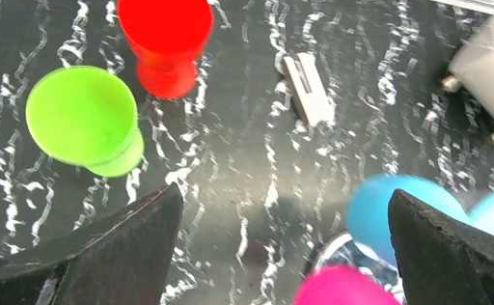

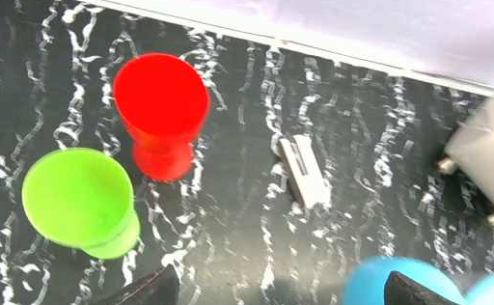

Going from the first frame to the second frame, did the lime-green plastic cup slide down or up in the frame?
down
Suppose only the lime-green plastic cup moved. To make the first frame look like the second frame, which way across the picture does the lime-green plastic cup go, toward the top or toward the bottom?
toward the bottom
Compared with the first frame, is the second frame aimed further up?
yes
